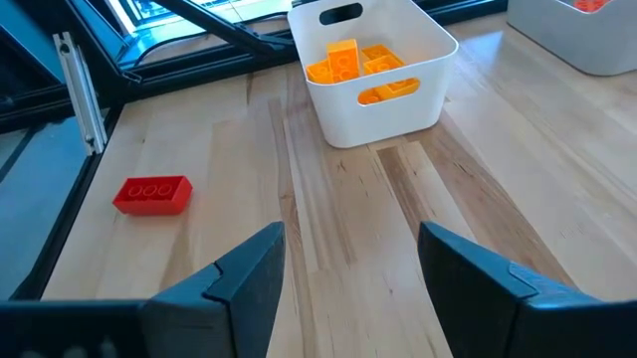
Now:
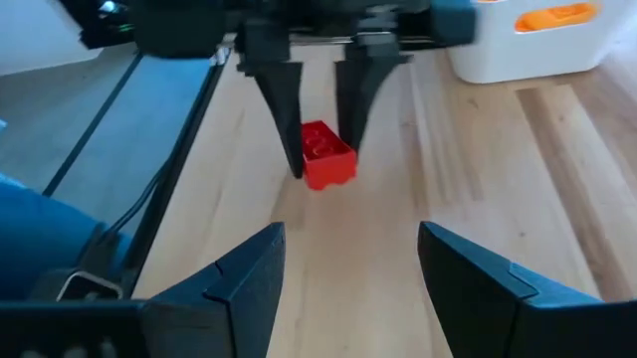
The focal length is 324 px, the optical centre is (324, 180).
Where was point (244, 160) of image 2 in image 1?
[121, 258]
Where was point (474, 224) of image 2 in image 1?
[349, 288]
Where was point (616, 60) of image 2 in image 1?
[448, 115]
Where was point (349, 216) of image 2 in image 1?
hidden
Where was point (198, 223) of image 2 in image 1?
hidden
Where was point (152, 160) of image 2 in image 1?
hidden
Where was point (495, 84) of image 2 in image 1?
[360, 146]
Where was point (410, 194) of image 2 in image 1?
[291, 268]
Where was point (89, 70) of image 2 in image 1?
out of view
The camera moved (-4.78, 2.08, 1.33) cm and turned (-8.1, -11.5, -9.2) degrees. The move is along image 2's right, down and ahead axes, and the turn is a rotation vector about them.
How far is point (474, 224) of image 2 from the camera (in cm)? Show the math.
Match in image 1: (349, 288)
Lens distortion: small
With the camera's turn undone = (349, 288) rotated by (8.1, 11.5, 9.2) degrees = (400, 249)
Disparity in x = 400 - 474 = -74 px
Pixels from centre = 400 - 324 = 76 px
Depth = (focal length · move right - pixels from centre · move ahead) / disparity = (324 · (-4.78) - 76 · 1.33) / (-74) = (-1548.72 - 101.08) / (-74) = -1649.8 / (-74) = 22.3 cm
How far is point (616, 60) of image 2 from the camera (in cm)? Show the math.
Match in image 1: (448, 115)
Lens distortion: small
With the camera's turn undone = (448, 115) rotated by (8.1, 11.5, 9.2) degrees = (551, 85)
Disparity in x = 551 - 616 = -65 px
Pixels from centre = 551 - 324 = 227 px
Depth = (focal length · move right - pixels from centre · move ahead) / disparity = (324 · (-4.78) - 227 · 1.33) / (-65) = (-1548.72 - 301.91) / (-65) = -1850.63 / (-65) = 28.5 cm
